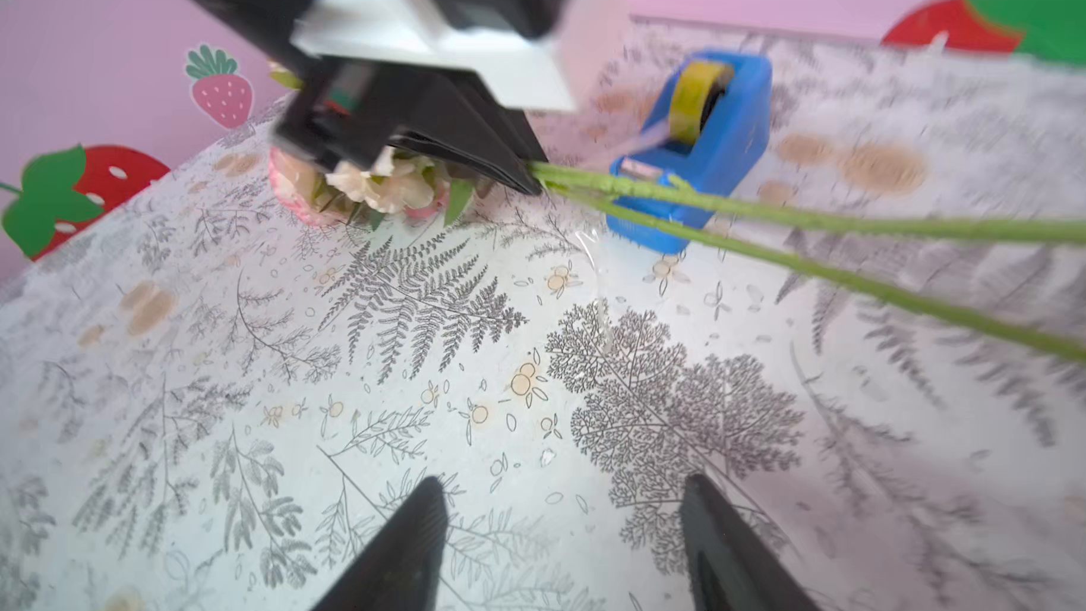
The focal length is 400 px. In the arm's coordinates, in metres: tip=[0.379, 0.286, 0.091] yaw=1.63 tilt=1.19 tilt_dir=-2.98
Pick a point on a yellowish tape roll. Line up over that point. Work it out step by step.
Yellowish tape roll: at (703, 82)
Where the gripper would land: (616, 557)
Offset right in the picture ≈ 0.071 m
Offset up in the picture ≈ 0.187 m
Picture right, in the arm's axes = (cos(yaw), sin(yaw)) = (cos(1.63), sin(1.63)) = (-0.059, 0.998)
Picture up, in the arm's axes = (-sin(yaw), cos(yaw)) = (-0.998, -0.059)
Move = offset right * picture right + offset up * picture up = 0.071 * (-0.059, 0.998) + 0.187 * (-0.998, -0.059) = (-0.191, 0.060) m
Target = tip + move = (0.379, 0.286) + (-0.191, 0.060) = (0.188, 0.346) m
Length of the move = sqrt((-0.191)^2 + 0.060^2) = 0.200 m
Already lined up (within 0.02 m)? 0.200 >= 0.02, so no
